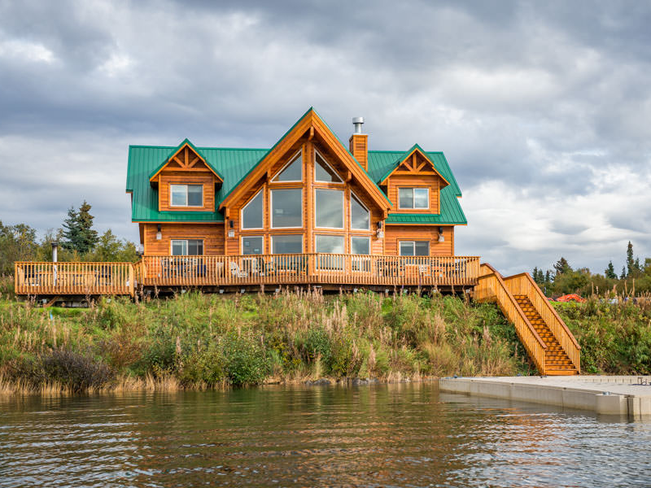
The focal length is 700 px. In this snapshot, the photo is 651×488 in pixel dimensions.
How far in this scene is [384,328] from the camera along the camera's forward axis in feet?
78.6

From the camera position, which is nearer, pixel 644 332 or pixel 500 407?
pixel 500 407

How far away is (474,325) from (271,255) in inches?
367

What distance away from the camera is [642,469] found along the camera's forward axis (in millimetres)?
7307

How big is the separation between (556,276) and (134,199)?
4736cm

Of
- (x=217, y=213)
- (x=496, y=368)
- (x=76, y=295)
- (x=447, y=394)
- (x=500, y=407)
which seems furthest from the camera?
(x=217, y=213)

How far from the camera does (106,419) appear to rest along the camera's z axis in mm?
12264

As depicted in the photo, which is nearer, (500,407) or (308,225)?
(500,407)

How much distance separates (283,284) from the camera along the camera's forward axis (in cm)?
2925

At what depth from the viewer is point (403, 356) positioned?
22.6m

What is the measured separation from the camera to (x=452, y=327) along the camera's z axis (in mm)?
25321

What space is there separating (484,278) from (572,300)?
14.6 feet

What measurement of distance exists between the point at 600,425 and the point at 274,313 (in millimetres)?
14930

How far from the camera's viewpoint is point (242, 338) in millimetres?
20798

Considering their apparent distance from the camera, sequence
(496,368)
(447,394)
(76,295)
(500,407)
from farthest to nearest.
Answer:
(76,295) → (496,368) → (447,394) → (500,407)

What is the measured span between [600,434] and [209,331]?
46.0 feet

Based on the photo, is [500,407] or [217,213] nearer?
[500,407]

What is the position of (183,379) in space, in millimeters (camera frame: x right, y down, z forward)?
(-3890, 3713, 19237)

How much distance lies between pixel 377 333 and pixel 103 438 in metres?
14.9

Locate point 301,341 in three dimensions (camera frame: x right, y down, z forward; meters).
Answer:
(-0.74, 2.99, 21.49)

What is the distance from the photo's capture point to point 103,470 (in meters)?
7.72

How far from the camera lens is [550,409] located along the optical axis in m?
13.6

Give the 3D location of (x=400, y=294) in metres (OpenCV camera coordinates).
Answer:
(3.04, 2.06, 28.17)
